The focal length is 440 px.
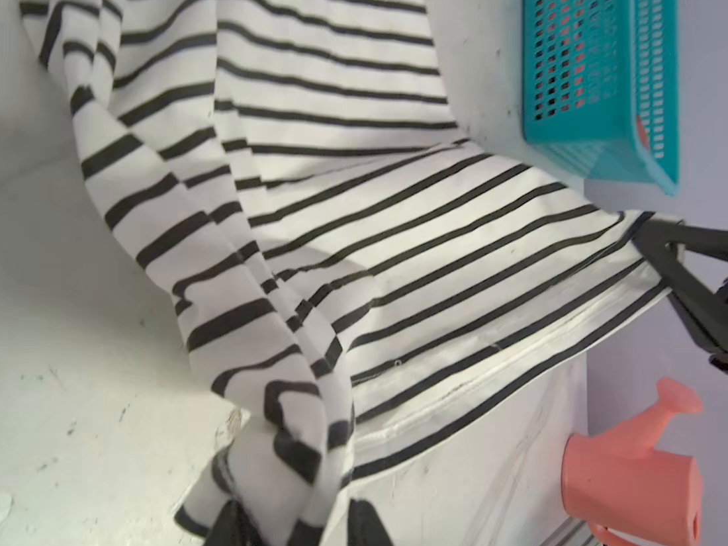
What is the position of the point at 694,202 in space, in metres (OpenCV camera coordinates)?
(0.435, -0.088, 0.659)

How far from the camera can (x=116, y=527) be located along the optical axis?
171mm

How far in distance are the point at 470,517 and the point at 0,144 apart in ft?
1.363

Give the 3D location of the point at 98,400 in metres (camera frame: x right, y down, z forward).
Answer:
(-0.108, 0.048, 0.167)

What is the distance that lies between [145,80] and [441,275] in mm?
187

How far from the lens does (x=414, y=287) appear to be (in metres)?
0.272

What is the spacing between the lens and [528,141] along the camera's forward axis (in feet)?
1.672

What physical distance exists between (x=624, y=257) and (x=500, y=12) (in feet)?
0.980

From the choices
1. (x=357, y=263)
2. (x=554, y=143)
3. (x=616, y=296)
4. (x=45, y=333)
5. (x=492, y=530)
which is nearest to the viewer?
(x=45, y=333)

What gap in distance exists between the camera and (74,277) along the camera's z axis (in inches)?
6.35

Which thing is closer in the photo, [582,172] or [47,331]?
[47,331]

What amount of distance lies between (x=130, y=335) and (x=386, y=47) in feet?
0.770

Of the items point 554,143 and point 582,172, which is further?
point 582,172

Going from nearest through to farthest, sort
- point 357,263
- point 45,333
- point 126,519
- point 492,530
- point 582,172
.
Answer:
point 45,333 → point 126,519 → point 357,263 → point 492,530 → point 582,172

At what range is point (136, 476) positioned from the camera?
17.8 cm

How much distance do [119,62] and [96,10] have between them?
0.022 metres

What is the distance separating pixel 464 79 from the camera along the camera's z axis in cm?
41.1

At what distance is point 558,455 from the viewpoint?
57.6 cm

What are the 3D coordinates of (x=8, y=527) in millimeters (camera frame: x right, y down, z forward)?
(-126, 85, 143)

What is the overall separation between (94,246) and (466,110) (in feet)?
1.119

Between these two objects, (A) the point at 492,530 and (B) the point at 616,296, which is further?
(A) the point at 492,530

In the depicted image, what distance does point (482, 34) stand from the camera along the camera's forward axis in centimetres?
44.2

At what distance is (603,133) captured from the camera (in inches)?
17.59
